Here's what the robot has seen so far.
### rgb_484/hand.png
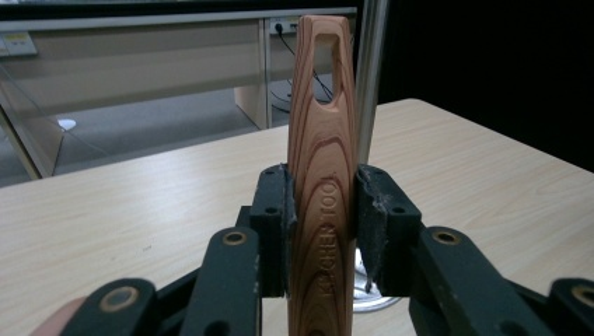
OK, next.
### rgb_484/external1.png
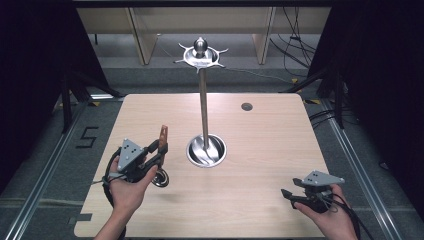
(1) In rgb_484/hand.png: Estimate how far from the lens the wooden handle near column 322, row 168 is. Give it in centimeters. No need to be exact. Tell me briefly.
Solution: Approximately 10 cm.
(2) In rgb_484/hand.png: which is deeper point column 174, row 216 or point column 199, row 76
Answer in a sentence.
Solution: Point column 199, row 76 is further away.
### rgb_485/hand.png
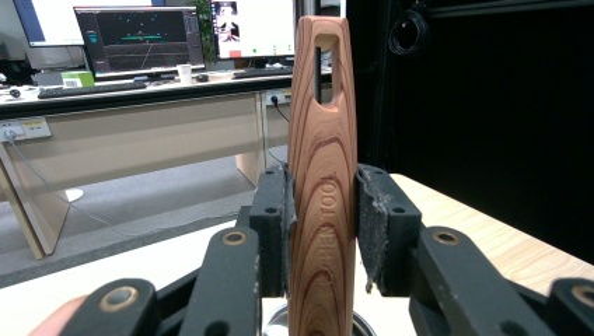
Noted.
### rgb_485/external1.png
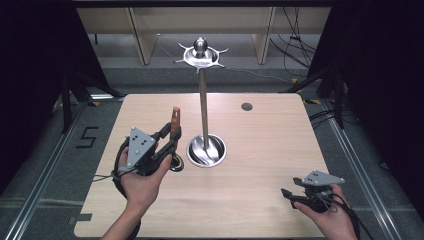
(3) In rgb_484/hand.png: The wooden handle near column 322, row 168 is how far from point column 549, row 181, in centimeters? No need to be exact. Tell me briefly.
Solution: Somewhere around 53 cm.
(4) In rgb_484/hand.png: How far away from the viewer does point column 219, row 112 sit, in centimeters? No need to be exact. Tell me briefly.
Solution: Around 247 cm.
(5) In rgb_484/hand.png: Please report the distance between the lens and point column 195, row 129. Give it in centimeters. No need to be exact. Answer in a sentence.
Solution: It's roughly 222 cm from the lens.
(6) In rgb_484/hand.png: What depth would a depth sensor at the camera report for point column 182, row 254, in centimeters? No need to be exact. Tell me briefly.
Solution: Close to 32 cm.
